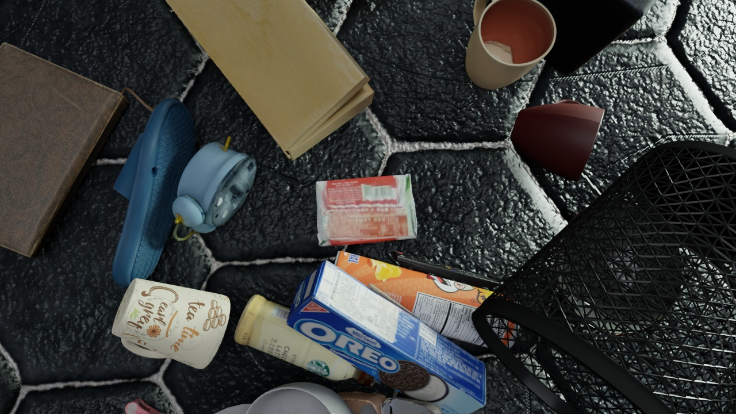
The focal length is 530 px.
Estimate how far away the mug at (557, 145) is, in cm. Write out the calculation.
Opposite edges: (515, 119), (593, 145)
True size parallel to the image plane: about 9.8 cm
Size in pixels = sqrt((593 - 515)^2 + (145 - 119)^2) = 82 px
Depth = focal length * true size / size in pixels = 530 * 9.8 / 82 = 63.3 cm
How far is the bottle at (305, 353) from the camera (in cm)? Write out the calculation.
Opposite edges: (236, 325), (373, 380)
True size parallel to the image plane: about 16.5 cm
Size in pixels = sqrt((373 - 236)^2 + (380 - 325)^2) = 148 px
Depth = focal length * true size / size in pixels = 530 * 16.5 / 148 = 59.1 cm
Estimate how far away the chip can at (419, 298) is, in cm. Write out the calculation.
Opposite edges: (334, 262), (483, 302)
True size parallel to the image plane: about 17.4 cm
Size in pixels = sqrt((483 - 334)^2 + (302 - 262)^2) = 154 px
Depth = focal length * true size / size in pixels = 530 * 17.4 / 154 = 59.9 cm
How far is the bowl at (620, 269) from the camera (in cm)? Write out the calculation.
Opposite edges: (620, 204), (620, 335)
True size parallel to the image plane: about 15.3 cm
Size in pixels = 335 - 204 = 131 px
Depth = focal length * true size / size in pixels = 530 * 15.3 / 131 = 61.9 cm
